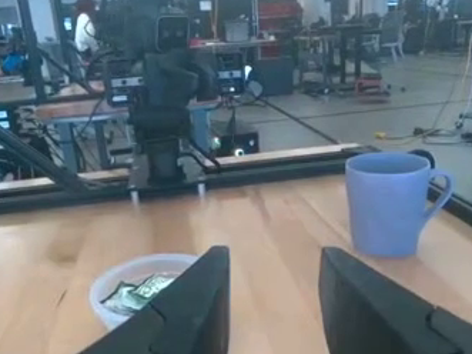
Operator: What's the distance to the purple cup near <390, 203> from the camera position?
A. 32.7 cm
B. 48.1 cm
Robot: B
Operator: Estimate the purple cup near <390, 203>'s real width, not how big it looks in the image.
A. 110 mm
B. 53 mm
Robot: A
